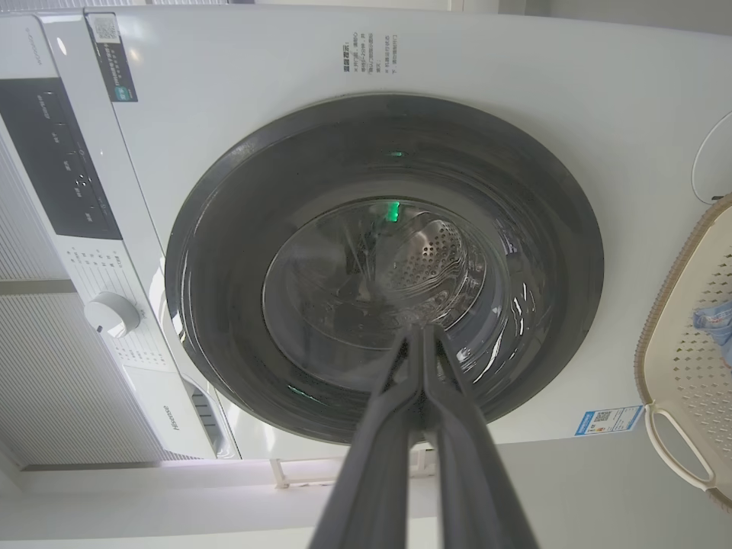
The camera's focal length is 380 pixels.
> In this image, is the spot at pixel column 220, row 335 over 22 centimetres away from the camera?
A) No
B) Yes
B
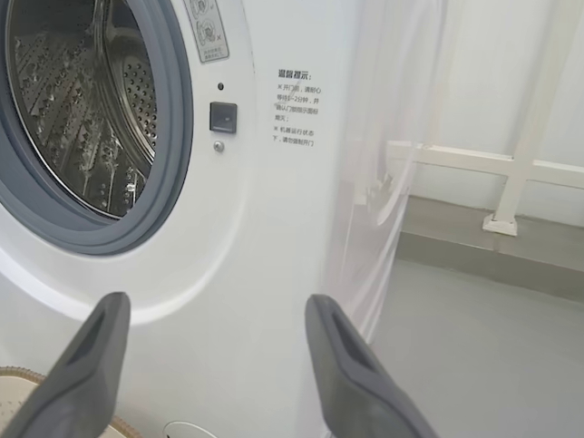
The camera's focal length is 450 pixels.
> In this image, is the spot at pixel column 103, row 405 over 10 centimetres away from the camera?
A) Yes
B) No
B
